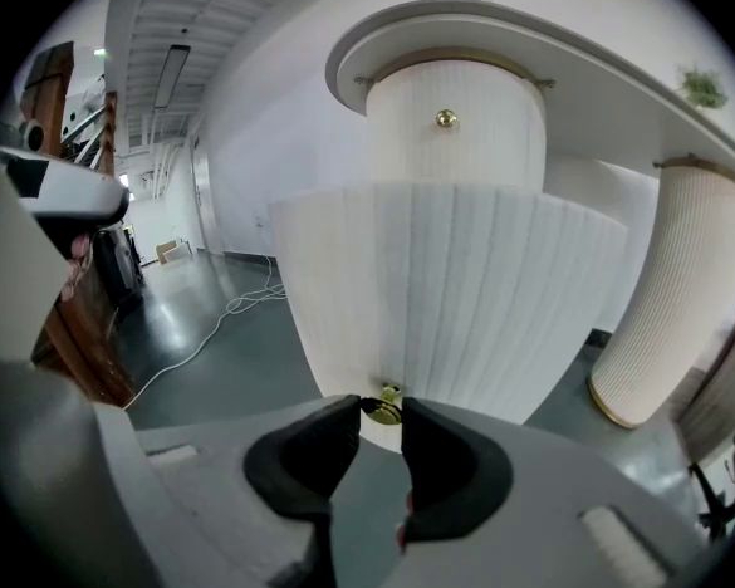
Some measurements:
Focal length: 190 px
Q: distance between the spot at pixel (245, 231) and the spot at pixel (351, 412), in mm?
roughly 2150 mm
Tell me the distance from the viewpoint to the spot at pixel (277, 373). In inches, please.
roughly 23.7 in
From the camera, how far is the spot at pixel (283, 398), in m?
roughly 0.519 m
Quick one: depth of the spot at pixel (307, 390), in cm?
roughly 54.5 cm
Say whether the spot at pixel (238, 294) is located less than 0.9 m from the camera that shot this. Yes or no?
no
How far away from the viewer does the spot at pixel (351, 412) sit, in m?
roughly 0.093 m
